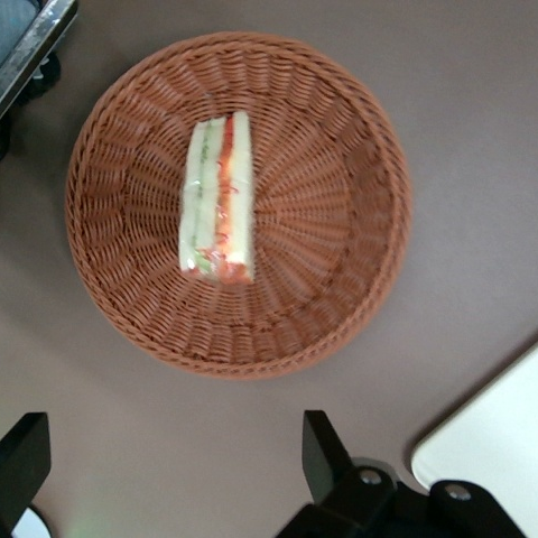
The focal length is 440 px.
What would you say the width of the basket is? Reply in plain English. Best guess: 29.1 cm.
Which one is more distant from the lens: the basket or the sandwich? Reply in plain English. The basket.
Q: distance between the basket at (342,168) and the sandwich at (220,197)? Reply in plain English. Estimated: 13.3 cm.
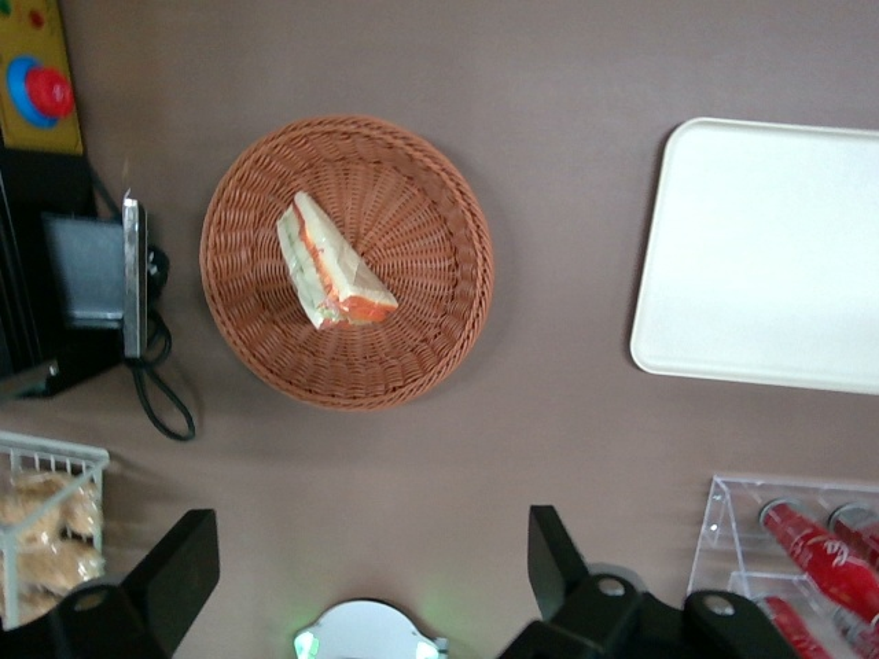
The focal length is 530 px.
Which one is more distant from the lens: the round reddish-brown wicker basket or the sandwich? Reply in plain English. The round reddish-brown wicker basket.
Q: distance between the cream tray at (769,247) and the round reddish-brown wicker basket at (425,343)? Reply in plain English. Estimated: 37.5 cm.
